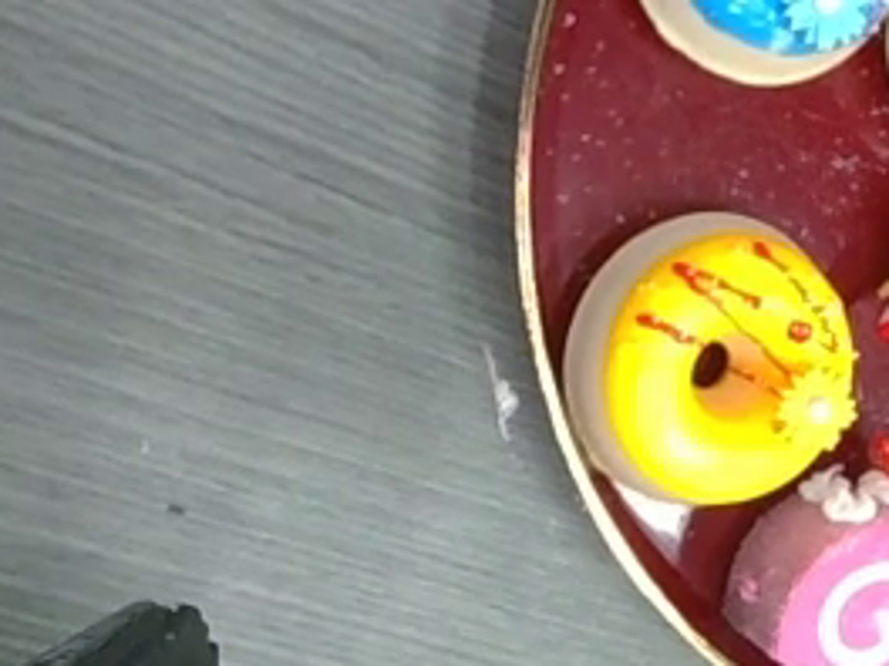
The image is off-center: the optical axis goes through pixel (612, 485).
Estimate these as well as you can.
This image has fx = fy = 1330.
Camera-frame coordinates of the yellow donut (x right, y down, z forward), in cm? (3.5, -2.9, 30.7)
